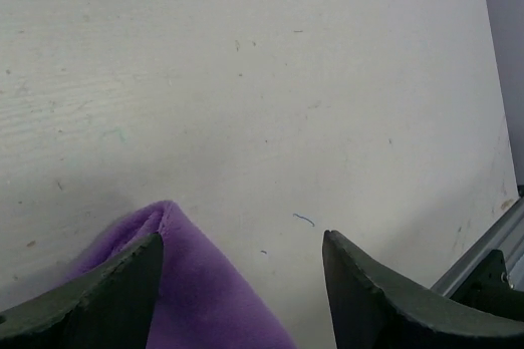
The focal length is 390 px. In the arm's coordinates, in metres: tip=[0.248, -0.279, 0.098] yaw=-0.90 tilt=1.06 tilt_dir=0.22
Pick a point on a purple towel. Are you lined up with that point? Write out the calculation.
Purple towel: pixel (215, 338)
Going straight down, the gripper lands at: (171, 226)
Offset right in the picture ≈ 0.026 m
Offset up in the picture ≈ -0.062 m
Picture right, in the arm's axes = (cos(yaw), sin(yaw)) = (cos(-0.90), sin(-0.90)) = (0.622, -0.783)
Picture up, in the arm's axes = (-sin(yaw), cos(yaw)) = (0.783, 0.622)
Move = offset right * picture right + offset up * picture up = 0.026 * (0.622, -0.783) + (-0.062) * (0.783, 0.622) = (-0.032, -0.059) m
New position = tip + move = (0.248, -0.279) + (-0.032, -0.059) = (0.216, -0.338) m
Distance to move = sqrt((-0.032)^2 + (-0.059)^2) = 0.067 m
Lined up (within 0.02 m)? 0.067 >= 0.02, so no
